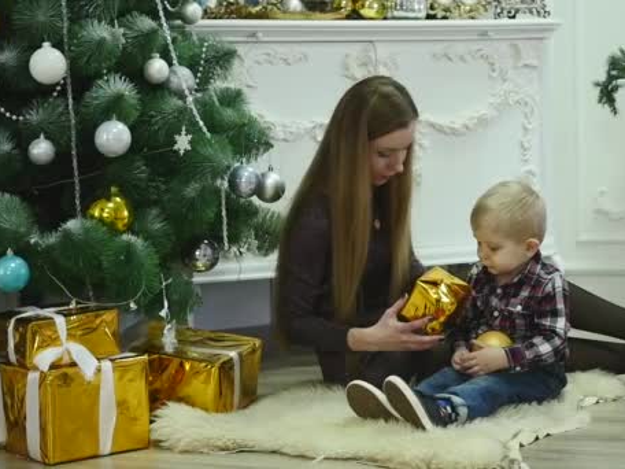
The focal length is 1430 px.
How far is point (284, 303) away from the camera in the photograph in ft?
10.3

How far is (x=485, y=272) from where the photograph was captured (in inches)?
120

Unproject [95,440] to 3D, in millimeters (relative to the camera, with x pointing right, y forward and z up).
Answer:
(-414, 2745, -393)

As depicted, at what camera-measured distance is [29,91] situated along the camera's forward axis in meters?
2.98

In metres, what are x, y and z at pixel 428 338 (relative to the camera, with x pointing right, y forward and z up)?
(0.23, 2.88, -0.21)

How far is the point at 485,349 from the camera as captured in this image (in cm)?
289

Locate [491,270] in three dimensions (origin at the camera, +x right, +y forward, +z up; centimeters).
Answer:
(37, 300, -8)

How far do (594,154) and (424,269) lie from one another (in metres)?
1.46

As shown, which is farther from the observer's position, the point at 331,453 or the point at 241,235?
the point at 241,235

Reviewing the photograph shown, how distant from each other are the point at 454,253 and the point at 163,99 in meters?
1.22

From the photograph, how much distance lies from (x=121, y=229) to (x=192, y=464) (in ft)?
1.73

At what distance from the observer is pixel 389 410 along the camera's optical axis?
108 inches

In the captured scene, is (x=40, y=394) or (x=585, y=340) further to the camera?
(x=585, y=340)

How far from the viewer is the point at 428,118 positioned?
3.85 metres

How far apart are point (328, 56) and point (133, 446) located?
131cm

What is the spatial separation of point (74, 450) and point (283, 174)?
118 centimetres

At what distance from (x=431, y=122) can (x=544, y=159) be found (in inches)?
17.1

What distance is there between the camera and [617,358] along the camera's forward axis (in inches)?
129

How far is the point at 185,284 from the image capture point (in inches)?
120

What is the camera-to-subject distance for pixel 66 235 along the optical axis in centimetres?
280
